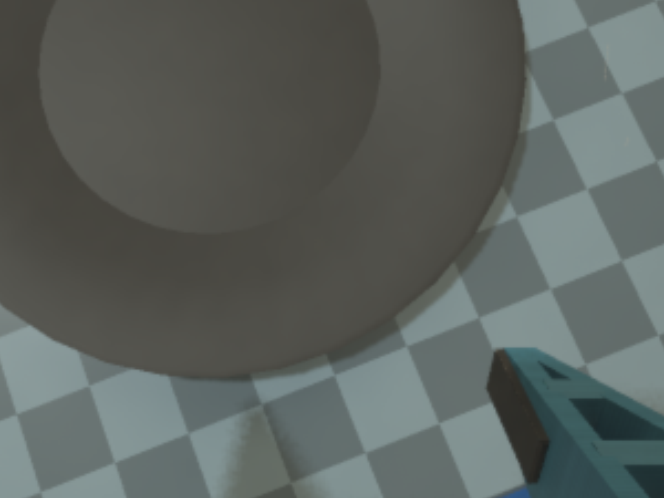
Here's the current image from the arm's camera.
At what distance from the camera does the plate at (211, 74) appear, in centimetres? 26.9
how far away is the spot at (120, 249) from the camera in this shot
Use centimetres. 25.9
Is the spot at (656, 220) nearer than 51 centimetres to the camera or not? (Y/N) Y.
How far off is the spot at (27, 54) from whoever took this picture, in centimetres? 26.0
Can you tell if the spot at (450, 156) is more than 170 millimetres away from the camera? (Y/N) Y.
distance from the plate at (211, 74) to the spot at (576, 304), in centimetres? 16.5
